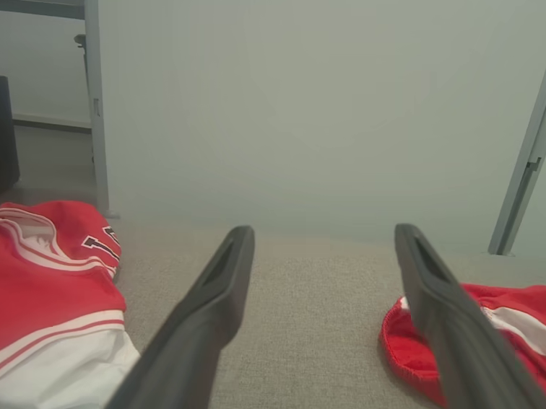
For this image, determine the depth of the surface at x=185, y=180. 82.1cm
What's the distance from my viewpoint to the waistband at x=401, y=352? 29.5cm
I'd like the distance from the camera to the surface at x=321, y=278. 41.0cm
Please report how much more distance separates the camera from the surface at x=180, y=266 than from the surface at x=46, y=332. 16.0cm
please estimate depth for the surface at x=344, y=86 72.6cm
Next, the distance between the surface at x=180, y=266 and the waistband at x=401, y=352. 25.6cm
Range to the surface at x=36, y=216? 40.7cm
